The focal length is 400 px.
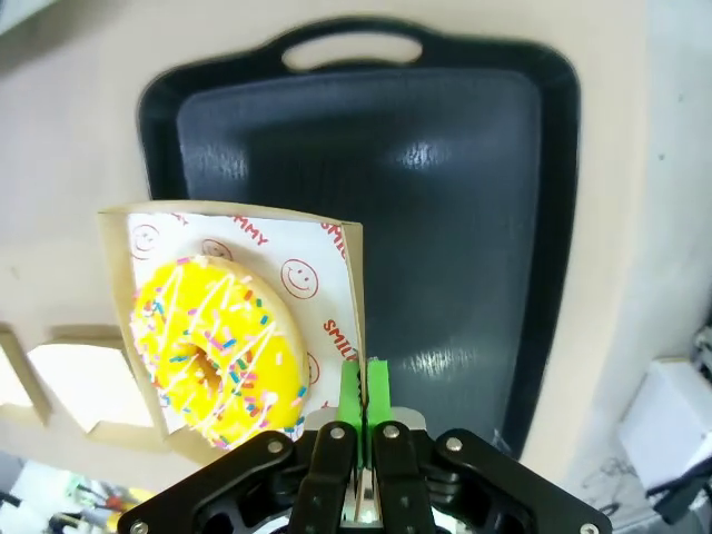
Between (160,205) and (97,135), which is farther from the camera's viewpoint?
(97,135)

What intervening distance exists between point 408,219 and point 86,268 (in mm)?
283

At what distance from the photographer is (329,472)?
0.276 ft

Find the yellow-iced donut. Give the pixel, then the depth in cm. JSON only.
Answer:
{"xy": [218, 349], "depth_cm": 15.2}

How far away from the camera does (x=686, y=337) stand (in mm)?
1329

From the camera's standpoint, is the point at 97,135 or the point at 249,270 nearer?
the point at 249,270

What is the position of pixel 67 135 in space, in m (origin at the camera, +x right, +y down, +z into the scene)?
(-0.235, -0.114, 0.255)

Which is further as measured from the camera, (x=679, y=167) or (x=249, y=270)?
(x=679, y=167)

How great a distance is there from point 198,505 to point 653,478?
196.7 cm

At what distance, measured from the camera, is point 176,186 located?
0.263m

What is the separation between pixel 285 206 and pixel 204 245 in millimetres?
126

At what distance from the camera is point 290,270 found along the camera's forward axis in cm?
15.0

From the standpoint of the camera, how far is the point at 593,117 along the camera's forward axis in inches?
9.48

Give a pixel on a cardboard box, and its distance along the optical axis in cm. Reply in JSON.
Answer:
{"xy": [334, 250], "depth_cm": 14.3}

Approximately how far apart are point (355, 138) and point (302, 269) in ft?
0.452

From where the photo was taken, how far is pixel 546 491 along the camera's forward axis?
74 millimetres

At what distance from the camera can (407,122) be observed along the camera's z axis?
0.814ft

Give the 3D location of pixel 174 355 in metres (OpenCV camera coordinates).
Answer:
(-0.078, 0.034, 0.159)

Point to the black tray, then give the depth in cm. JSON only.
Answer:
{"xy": [446, 188], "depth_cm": 26.6}

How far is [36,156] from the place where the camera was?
26.2 cm
